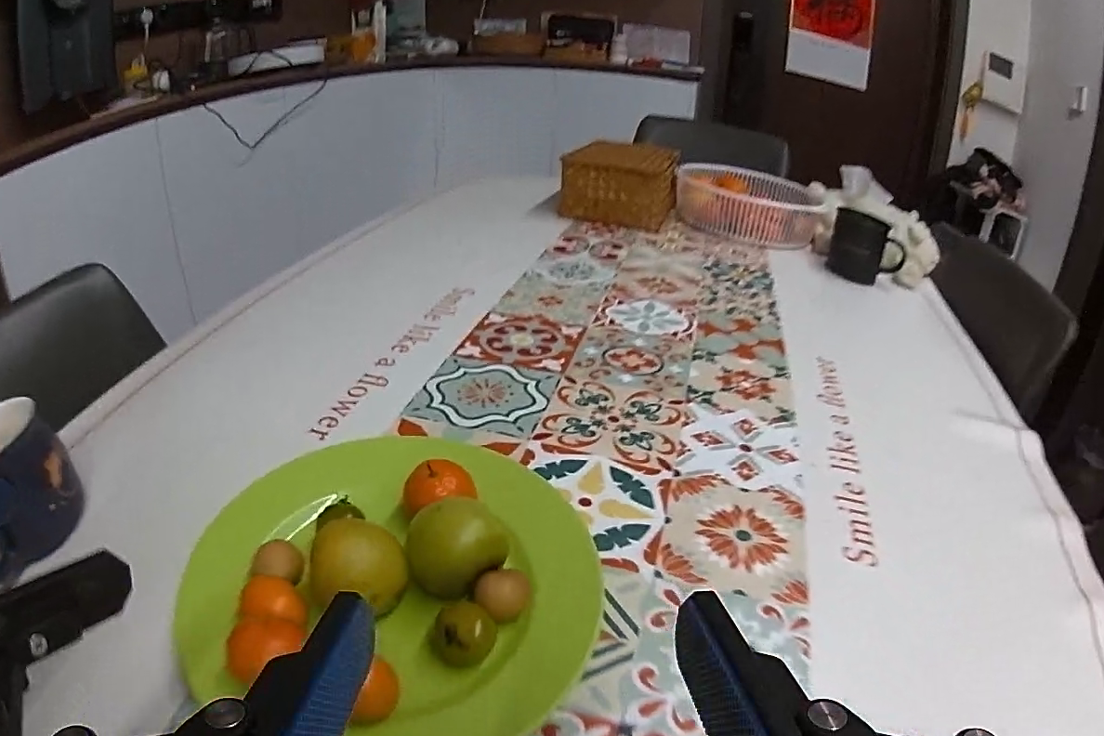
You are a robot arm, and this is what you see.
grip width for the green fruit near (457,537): 0.048m
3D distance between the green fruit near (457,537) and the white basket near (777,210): 0.729m
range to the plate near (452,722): 0.222m
